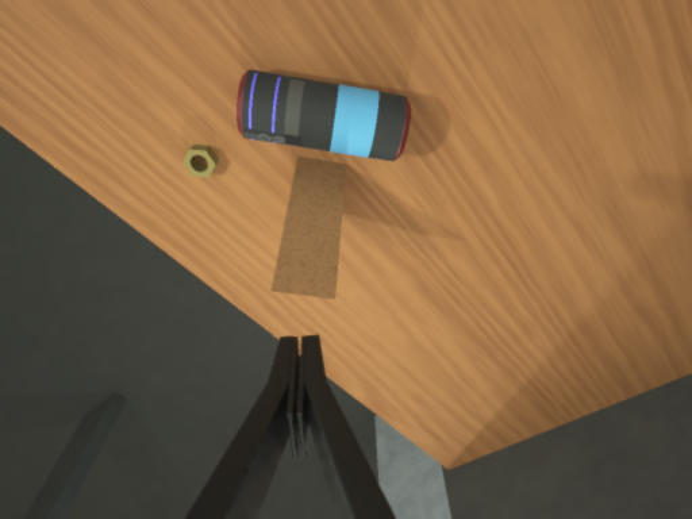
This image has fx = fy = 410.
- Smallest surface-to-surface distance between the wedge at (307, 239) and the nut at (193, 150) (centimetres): 7.2
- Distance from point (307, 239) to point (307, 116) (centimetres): 9.4
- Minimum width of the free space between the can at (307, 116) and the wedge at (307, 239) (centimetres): 2.6
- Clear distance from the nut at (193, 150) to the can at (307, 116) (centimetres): 4.5
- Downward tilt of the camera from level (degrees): 55
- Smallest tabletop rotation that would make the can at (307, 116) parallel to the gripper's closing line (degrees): 10
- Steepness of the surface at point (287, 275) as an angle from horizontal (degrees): 73
